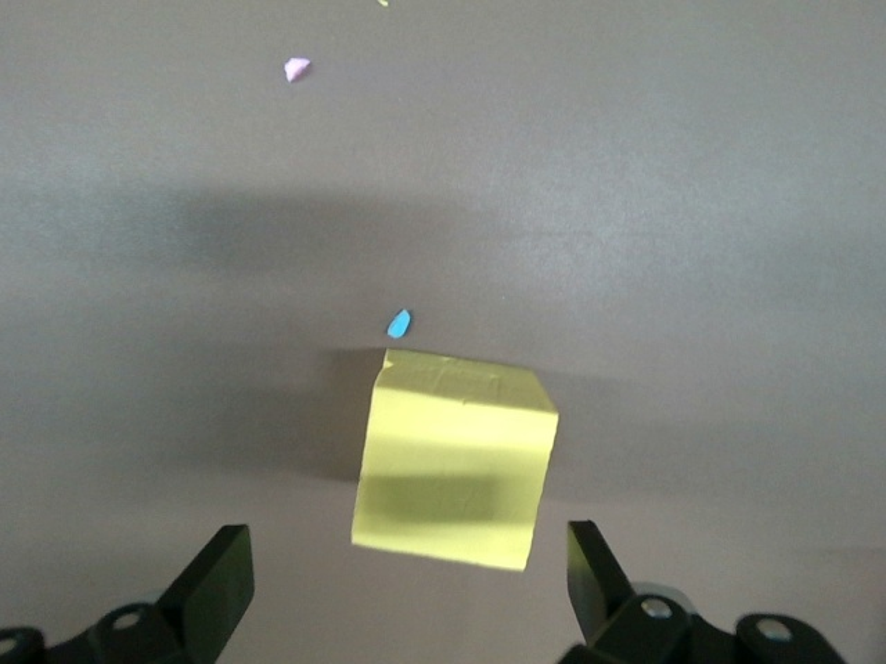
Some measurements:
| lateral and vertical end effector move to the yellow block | 1.6 centimetres right, 2.4 centimetres up |
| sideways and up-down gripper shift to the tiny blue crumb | 0.9 centimetres left, 5.4 centimetres up |
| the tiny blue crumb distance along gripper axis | 7.1 centimetres |
